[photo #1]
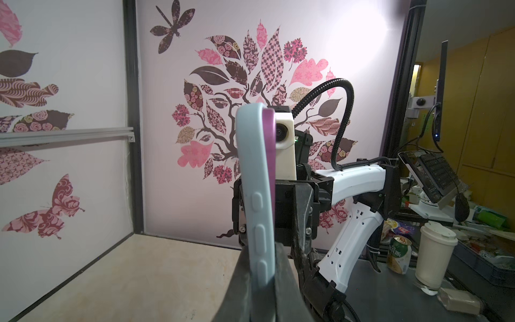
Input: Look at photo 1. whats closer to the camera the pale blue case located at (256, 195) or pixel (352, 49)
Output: the pale blue case located at (256, 195)
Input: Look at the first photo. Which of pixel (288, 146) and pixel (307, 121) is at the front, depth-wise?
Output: pixel (288, 146)
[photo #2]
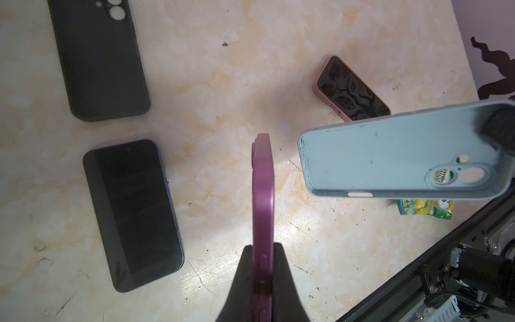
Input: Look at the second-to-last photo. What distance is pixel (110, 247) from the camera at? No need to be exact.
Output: 72 cm
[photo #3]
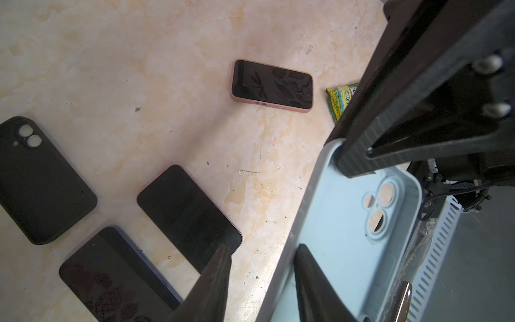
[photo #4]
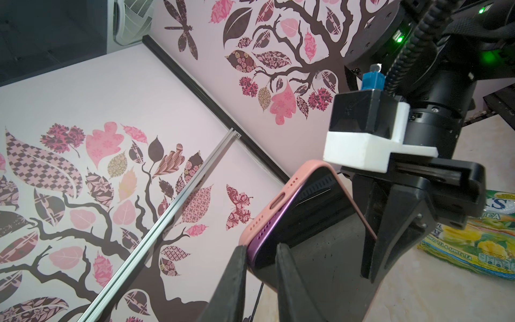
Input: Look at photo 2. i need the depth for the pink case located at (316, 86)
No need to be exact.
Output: 28 cm
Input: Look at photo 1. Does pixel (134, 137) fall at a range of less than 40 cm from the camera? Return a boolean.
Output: false
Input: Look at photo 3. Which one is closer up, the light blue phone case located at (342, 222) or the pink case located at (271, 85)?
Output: the light blue phone case
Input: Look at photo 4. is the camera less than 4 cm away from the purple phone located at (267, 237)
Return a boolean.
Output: false
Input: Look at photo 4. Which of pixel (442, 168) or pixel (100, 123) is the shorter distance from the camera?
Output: pixel (442, 168)
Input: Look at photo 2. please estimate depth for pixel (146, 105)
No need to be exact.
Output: 21 cm
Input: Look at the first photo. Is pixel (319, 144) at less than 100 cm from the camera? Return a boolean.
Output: true
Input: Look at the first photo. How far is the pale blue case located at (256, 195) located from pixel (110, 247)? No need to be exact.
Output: 95 cm
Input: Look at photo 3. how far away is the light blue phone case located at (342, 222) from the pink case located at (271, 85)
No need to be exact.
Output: 26 cm
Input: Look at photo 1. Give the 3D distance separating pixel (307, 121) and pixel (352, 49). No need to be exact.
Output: 28 cm
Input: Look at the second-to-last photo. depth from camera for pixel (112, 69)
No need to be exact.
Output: 28 cm
